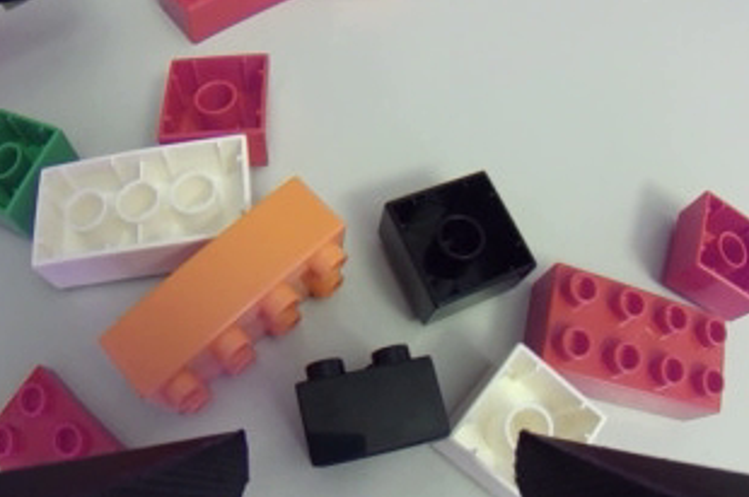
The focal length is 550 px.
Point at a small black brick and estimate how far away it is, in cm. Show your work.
Position in the image: (380, 406)
Edges: (300, 419), (439, 388)
Apparent span = √((439 − 300)² + (419 − 388)²) = 142 px
True span ≈ 3.2 cm
Distance = focal length × true span ÷ apparent span = 550 × 3.2 ÷ 142 = 12.4 cm
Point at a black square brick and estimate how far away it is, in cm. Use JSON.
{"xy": [457, 240], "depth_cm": 15.2}
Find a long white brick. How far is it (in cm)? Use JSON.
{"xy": [138, 213], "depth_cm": 13.7}
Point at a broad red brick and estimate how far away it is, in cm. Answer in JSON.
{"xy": [626, 336], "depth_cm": 14.6}
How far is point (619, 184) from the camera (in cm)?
18.4
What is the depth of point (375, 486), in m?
0.143
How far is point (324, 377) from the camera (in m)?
0.121
